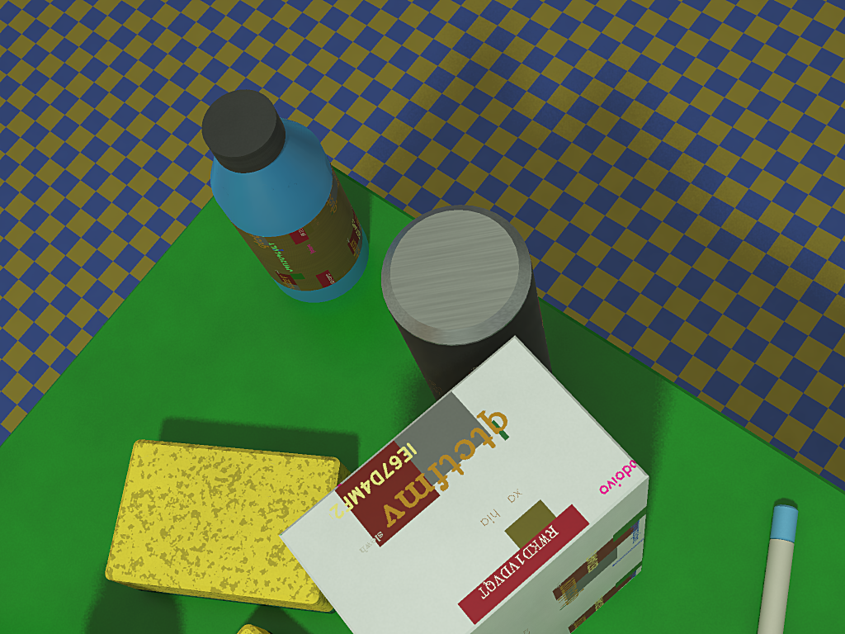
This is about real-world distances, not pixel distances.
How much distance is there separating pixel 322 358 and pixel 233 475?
7.8 cm

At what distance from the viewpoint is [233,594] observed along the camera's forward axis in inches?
18.33

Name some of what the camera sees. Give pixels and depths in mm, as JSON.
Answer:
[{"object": "can", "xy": [461, 292], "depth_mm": 389}, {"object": "sponge", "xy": [219, 522], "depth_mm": 475}]

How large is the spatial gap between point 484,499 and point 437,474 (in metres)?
0.015

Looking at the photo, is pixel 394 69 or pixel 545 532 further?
pixel 394 69

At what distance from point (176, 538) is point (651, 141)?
1.219 meters

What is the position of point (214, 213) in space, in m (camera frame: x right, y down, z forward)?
(-0.105, -0.052, 0.573)

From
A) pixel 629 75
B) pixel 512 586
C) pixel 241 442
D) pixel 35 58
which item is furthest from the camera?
pixel 35 58

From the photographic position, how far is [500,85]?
1643mm

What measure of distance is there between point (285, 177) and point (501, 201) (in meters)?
1.138

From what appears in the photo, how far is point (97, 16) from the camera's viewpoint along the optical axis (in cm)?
181.1

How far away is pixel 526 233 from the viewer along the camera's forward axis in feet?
5.091

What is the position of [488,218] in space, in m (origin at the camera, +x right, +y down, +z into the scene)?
(0.023, -0.034, 0.397)

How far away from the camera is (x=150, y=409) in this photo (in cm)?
54.0

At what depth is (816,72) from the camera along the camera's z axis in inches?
61.70

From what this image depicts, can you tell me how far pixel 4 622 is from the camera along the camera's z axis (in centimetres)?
51.3

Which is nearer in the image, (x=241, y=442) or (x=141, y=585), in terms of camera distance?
(x=141, y=585)

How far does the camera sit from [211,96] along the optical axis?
1720 millimetres
